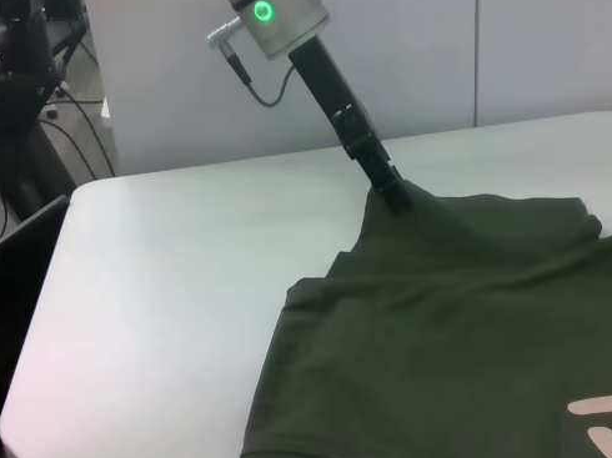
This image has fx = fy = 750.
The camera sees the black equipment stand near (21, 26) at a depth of 143.6 cm.
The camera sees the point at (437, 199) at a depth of 65.2 cm.
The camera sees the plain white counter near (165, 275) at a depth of 60.3 cm.
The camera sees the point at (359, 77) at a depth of 82.7 cm.
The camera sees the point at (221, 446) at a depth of 42.1 cm.
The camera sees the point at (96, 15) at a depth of 76.4 cm.
